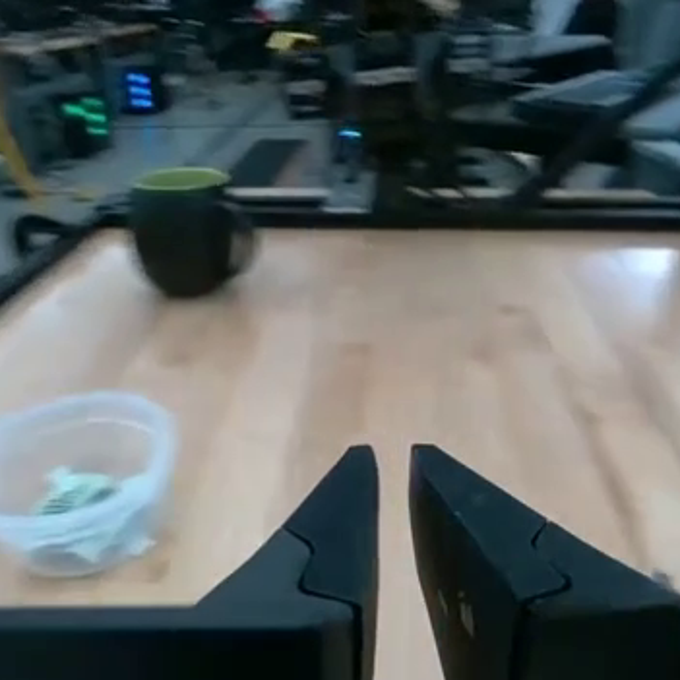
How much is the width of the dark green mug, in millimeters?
Approximately 97 mm

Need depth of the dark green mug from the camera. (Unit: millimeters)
Approximately 552 mm

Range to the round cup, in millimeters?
Approximately 357 mm

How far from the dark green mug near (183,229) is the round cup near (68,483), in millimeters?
Approximately 268 mm

